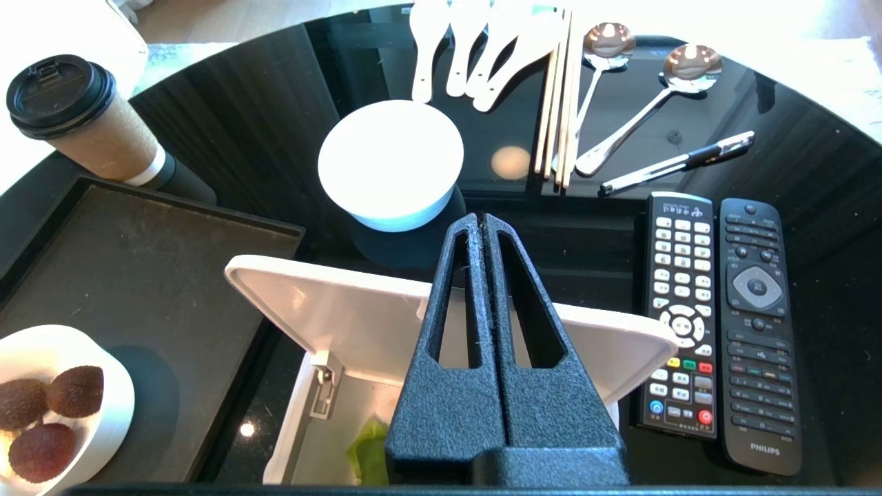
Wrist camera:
> Does the white bowl located at [390, 156] surpass 200 mm in width? Reply YES or NO.
NO
> How far is the white bowl located at [390, 156] from where the picture was taken? (in mm)
369 mm from the camera.
